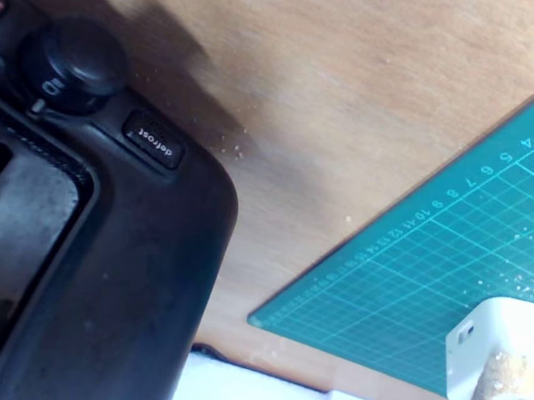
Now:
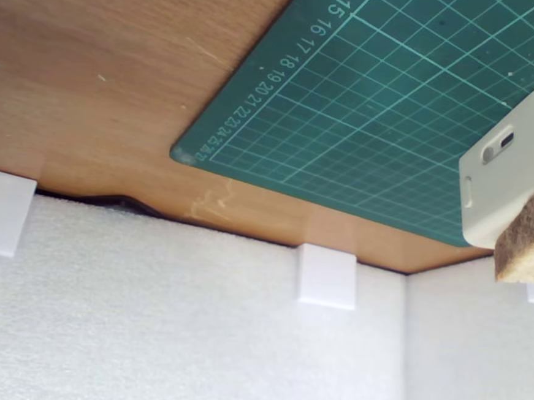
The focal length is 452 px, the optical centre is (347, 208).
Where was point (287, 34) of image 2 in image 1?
[331, 265]
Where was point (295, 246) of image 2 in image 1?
[326, 392]
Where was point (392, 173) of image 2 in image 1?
[399, 342]
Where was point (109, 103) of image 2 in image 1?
[218, 289]
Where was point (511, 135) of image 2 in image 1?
[472, 327]
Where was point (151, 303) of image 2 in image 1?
out of view
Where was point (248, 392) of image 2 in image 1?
out of view
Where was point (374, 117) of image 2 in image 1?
[384, 307]
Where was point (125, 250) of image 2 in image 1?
[200, 386]
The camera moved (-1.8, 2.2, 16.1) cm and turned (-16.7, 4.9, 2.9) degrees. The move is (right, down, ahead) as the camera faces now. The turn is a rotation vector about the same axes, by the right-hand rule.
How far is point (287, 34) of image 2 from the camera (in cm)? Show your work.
In image 1: (331, 265)
Lens distortion: small
Without the rotation = (331, 265) rotated by (16.7, -4.9, -2.9) degrees = (291, 134)
Parallax in y = 134 - 34 = 100 px
Pixels from centre = 134 - 208 = -74 px
Depth = (focal length * move down - pixels from centre * move ahead) / parallax = (452 * 2.2 - (-74) * 16.1) / 100 = (994.4 - (-1191.4)) / 100 = 2185.8 / 100 = 21.9 cm
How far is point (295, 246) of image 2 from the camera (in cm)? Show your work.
In image 1: (326, 392)
Lens distortion: small
Without the rotation = (326, 392) rotated by (16.7, -4.9, -2.9) degrees = (295, 254)
Parallax in y = 254 - 246 = 8 px, too small to triangulate
Depth ≈ 52.3 cm
